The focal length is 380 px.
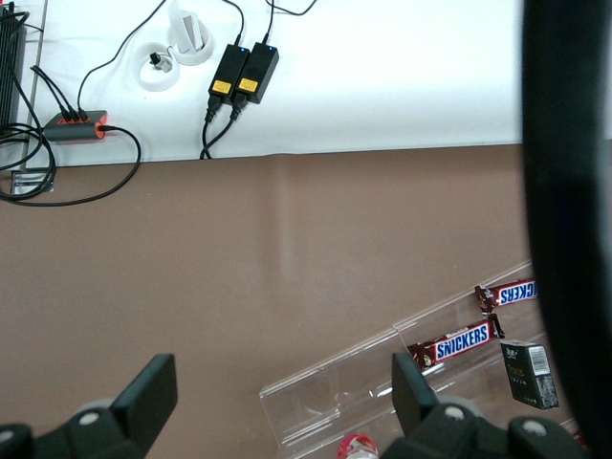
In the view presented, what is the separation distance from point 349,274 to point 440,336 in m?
0.159

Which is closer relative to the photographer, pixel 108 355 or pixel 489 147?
pixel 108 355

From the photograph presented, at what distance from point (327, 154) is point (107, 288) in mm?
425

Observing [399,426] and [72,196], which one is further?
[72,196]

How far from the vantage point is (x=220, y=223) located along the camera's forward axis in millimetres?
625

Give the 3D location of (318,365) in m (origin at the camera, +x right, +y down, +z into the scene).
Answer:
(0.010, 0.206, 0.562)

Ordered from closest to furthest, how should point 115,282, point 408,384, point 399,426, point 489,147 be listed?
point 408,384 < point 399,426 < point 115,282 < point 489,147

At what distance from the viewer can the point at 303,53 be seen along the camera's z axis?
2.314 feet

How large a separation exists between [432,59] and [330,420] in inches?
25.02

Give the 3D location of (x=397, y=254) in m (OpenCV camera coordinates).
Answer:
(0.137, 0.045, 0.610)

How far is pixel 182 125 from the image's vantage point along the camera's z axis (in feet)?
2.190

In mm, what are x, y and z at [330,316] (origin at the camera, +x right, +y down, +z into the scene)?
(28, 137, 581)

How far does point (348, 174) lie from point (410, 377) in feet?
1.855

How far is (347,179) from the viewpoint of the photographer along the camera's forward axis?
66.2cm

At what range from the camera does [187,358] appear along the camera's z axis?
1.857 ft

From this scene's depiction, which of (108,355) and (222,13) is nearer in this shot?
(108,355)

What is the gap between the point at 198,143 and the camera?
67.2 cm

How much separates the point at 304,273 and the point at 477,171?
353mm

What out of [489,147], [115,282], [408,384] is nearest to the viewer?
[408,384]

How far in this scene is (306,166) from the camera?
67.0 centimetres

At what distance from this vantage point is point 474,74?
69.6 centimetres

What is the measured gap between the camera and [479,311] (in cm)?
57.5

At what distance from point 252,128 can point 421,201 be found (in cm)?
32.0
